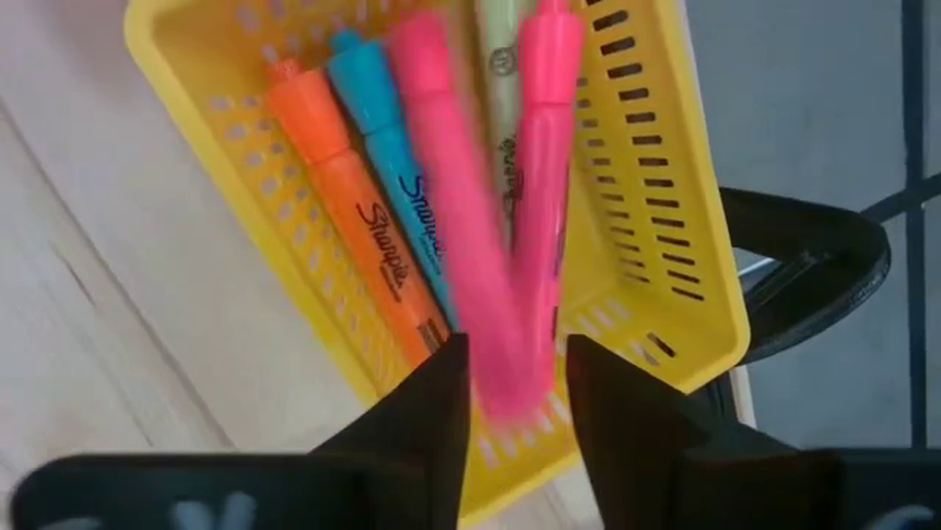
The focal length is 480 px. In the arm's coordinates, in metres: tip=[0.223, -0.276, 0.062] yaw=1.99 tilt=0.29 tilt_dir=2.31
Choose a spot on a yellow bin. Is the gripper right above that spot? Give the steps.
Yellow bin: pixel (646, 175)
Going straight down, the gripper lands at: (476, 300)
Error right in the picture ≈ 0.055 m
Error up in the picture ≈ 0.036 m
Picture right, in the arm's axes = (cos(yaw), sin(yaw)) = (cos(1.99), sin(1.99)) = (-0.407, 0.913)
Picture up, in the arm's axes = (-sin(yaw), cos(yaw)) = (-0.913, -0.407)
Move = error right × picture right + error up × picture up = 0.055 × (-0.407, 0.913) + 0.036 × (-0.913, -0.407) = (-0.055, 0.036) m
Goal = tip + move = (0.223, -0.276) + (-0.055, 0.036) = (0.168, -0.240) m
Distance to move = √((-0.055)² + 0.036²) = 0.066 m
Lined up (within 0.02 m)? 0.066 ≥ 0.02, so no
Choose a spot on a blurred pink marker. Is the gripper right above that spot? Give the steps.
Blurred pink marker: pixel (478, 252)
Going straight down, the gripper lands at: (476, 300)
Error right in the picture ≈ 0.001 m
Error up in the picture ≈ 0.014 m
Picture right, in the arm's axes = (cos(yaw), sin(yaw)) = (cos(1.99), sin(1.99)) = (-0.407, 0.913)
Picture up, in the arm's axes = (-sin(yaw), cos(yaw)) = (-0.913, -0.407)
Move = error right × picture right + error up × picture up = 0.001 × (-0.407, 0.913) + 0.014 × (-0.913, -0.407) = (-0.013, -0.005) m
Goal = tip + move = (0.223, -0.276) + (-0.013, -0.005) = (0.210, -0.281) m
Distance to move = √((-0.013)² + (-0.005)²) = 0.014 m
Lined up (within 0.02 m)? 0.014 < 0.02, so yes
